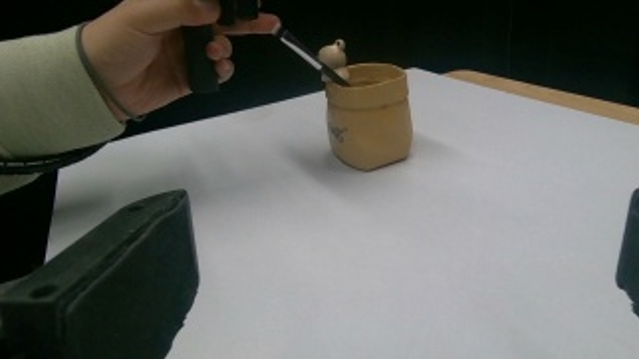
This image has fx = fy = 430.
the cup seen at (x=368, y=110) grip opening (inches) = 2.8
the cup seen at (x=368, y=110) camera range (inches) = 14.0
